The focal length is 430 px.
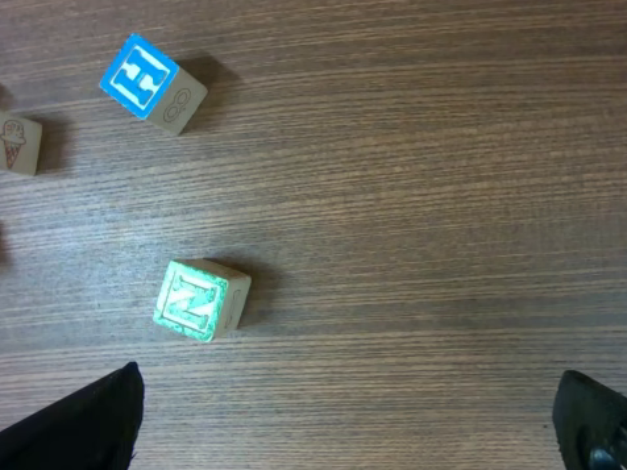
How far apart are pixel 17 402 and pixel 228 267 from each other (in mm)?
143

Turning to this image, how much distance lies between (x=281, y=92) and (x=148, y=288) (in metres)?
0.12

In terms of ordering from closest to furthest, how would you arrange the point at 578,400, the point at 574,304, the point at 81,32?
the point at 578,400
the point at 574,304
the point at 81,32

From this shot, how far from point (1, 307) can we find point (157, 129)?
0.433 feet

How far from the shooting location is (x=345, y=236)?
0.21 meters

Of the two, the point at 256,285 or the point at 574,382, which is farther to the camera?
the point at 256,285

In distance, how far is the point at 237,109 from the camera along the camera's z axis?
8.76 inches

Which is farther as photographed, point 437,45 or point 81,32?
point 81,32

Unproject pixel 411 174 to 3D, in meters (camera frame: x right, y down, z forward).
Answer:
(0.048, -0.029, 0.204)

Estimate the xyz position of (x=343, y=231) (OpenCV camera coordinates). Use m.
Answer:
(0.015, -0.002, 0.210)

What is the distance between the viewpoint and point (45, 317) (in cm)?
24.3

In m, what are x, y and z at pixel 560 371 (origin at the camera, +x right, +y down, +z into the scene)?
(0.114, 0.063, 0.188)

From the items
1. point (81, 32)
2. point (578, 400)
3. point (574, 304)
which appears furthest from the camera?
point (81, 32)

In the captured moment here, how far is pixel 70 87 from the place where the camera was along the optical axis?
0.24 meters

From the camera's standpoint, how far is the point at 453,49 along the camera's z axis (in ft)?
0.66

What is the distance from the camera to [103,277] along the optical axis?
23.6 cm

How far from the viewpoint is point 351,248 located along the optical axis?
209 millimetres

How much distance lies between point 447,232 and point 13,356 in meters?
0.24

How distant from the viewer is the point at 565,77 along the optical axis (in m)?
0.19

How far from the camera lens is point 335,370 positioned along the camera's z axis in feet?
0.69

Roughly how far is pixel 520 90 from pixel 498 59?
0.059ft

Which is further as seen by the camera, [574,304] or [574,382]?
[574,304]

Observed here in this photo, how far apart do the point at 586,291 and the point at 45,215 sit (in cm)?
28.0
